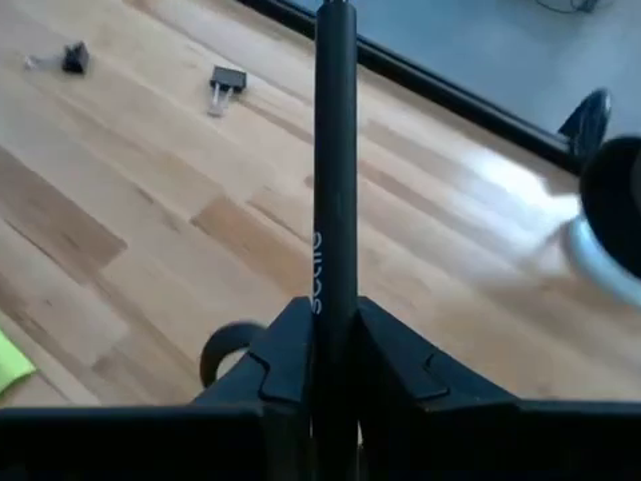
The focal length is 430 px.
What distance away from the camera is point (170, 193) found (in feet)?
1.144

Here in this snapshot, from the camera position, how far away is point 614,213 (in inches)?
13.98

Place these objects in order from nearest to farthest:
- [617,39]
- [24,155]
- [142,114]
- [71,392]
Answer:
[71,392]
[24,155]
[142,114]
[617,39]

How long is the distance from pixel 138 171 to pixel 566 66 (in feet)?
8.210

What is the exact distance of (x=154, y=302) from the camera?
0.295m

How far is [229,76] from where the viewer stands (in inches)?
16.80

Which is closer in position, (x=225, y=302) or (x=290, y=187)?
(x=225, y=302)

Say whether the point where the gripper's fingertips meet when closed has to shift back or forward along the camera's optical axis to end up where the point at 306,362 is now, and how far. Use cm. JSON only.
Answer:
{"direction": "back", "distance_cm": 3.7}

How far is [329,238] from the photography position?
9.3 centimetres

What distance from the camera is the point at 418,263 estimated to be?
35.3 centimetres

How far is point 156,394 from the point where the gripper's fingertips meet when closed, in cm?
20.0

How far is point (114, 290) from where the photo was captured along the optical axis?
294mm

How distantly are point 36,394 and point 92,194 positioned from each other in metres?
0.156

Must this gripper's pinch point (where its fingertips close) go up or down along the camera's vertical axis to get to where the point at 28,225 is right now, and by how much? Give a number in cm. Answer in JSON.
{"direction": "up", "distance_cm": 3.0}

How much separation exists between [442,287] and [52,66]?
0.420 m

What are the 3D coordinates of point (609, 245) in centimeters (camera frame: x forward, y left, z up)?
(35.4, -22.5, -0.4)

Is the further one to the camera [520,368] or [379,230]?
[379,230]

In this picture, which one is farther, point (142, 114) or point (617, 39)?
point (617, 39)

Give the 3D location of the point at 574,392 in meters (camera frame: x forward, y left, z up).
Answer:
(0.315, -0.178, -0.106)

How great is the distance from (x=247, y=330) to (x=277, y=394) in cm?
10.2

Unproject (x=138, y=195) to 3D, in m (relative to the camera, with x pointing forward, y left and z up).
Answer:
(0.342, 0.148, 0.036)

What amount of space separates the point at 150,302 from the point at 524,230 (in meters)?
0.317

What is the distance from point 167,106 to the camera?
0.404 m

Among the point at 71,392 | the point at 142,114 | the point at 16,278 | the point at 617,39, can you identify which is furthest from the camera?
the point at 617,39

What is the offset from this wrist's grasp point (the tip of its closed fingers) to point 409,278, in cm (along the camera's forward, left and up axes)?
(23.4, -6.6, -1.1)

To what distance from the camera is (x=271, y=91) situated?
1.444 ft

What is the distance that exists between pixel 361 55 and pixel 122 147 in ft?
0.916
